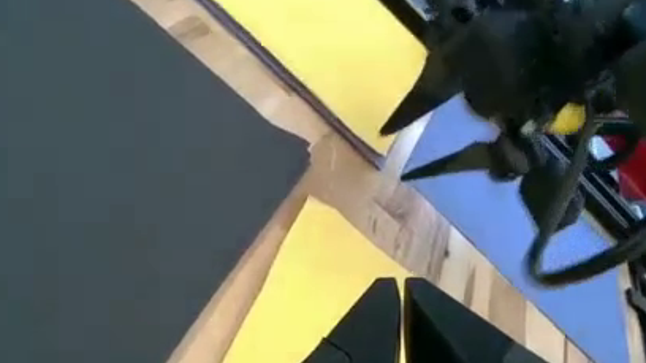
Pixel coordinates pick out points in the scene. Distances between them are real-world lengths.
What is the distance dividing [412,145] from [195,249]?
257 millimetres

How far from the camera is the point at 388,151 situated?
431 millimetres

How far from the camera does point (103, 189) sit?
249 millimetres

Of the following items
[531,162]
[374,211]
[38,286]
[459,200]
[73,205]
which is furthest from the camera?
[459,200]

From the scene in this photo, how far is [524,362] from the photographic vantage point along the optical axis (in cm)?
6.4

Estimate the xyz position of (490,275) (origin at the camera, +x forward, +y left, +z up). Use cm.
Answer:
(42.2, -14.1, -7.9)

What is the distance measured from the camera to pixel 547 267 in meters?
0.490

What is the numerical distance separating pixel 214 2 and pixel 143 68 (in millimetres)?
112

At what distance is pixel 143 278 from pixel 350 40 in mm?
334

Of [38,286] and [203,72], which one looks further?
[203,72]

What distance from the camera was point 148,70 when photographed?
0.312 m

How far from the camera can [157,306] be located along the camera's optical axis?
0.761 feet

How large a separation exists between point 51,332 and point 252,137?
172mm

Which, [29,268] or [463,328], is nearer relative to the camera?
[463,328]

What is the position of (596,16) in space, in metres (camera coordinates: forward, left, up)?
(0.285, -0.153, 0.092)

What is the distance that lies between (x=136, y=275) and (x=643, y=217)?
2.190ft

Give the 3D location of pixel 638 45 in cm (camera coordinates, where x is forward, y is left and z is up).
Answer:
(23.4, -14.7, 6.3)

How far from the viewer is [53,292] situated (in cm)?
20.9

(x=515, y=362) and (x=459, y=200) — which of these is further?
(x=459, y=200)

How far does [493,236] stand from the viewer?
45.7 cm

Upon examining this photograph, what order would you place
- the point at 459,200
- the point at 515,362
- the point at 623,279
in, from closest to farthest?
the point at 515,362, the point at 459,200, the point at 623,279

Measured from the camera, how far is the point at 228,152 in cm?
31.5

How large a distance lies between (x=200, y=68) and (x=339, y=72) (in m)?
0.147
